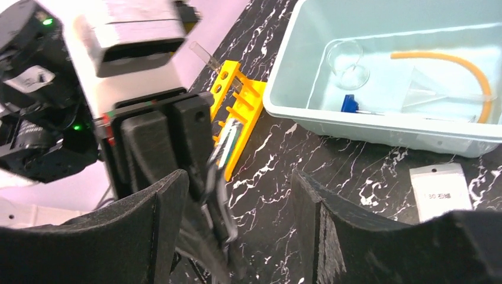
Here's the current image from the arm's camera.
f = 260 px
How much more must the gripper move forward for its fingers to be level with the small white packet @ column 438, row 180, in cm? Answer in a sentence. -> In the pointing direction, the distance still to close between the jaws and the small white packet @ column 438, row 180 is 9.7 cm.
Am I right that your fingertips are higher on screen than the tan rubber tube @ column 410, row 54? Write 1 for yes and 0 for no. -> 0.
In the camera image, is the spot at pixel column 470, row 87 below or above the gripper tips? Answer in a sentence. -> In the camera image, the spot at pixel column 470, row 87 is above the gripper tips.
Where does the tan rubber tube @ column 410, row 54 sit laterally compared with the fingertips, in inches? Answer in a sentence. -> The left/right displacement of the tan rubber tube @ column 410, row 54 relative to the tool tip is 10.7 in to the right.
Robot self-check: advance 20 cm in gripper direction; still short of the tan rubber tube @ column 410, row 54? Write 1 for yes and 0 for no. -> 1
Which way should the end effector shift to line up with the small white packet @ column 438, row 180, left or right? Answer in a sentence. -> Measured against the claw, the small white packet @ column 438, row 180 lies right.
